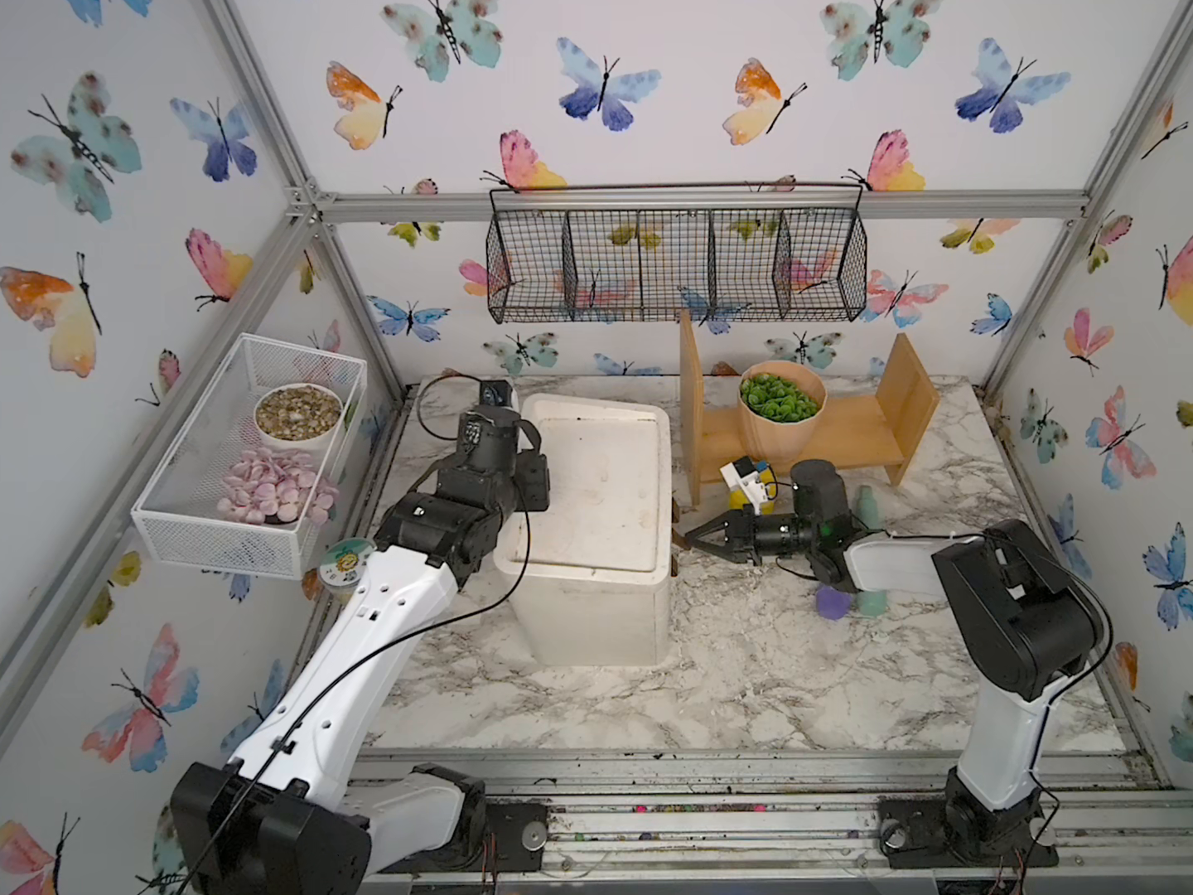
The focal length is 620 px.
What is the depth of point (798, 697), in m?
0.863
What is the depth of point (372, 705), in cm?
44.8
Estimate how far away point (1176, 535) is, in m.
0.816
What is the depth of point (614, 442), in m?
0.839
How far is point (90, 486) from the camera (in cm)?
60.5
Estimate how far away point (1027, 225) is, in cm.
100.3
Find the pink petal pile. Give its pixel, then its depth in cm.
(263, 485), 63.8 cm
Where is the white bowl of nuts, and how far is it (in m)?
(287, 415), 0.732 m
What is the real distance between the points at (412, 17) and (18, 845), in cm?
94.8
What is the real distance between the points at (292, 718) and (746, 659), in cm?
61.5
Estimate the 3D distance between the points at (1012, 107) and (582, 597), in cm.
88.3
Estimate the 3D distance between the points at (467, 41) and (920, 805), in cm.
112.3
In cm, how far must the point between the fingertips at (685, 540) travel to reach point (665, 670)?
18.8
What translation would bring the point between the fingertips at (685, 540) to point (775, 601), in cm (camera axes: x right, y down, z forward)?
14.0, 10.4, 7.9
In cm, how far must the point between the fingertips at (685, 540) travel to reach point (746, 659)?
19.5
